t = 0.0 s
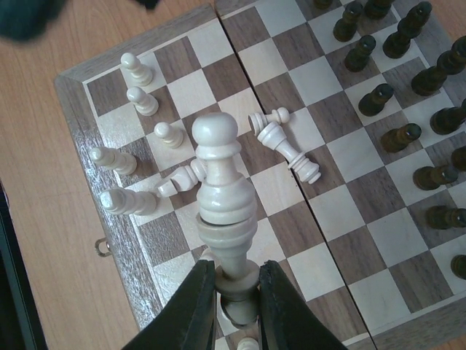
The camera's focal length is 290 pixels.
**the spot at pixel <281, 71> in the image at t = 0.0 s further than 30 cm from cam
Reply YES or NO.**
NO

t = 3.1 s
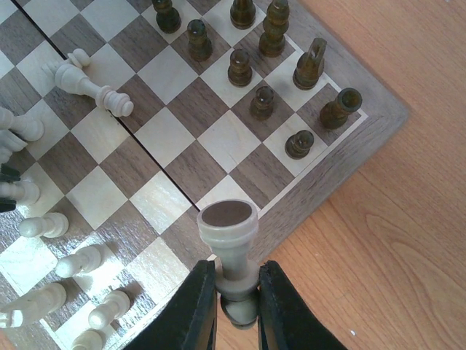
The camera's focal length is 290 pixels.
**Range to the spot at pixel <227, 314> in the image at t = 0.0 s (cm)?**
9

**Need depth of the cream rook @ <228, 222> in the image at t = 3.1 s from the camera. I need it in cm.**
8

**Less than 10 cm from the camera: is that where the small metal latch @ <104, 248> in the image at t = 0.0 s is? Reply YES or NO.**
NO

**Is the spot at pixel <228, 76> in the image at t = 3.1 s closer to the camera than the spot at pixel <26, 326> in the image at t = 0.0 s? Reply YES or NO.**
YES

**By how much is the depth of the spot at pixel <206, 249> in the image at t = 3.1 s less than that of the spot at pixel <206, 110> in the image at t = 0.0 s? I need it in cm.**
4

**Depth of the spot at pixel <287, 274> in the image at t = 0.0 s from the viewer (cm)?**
19

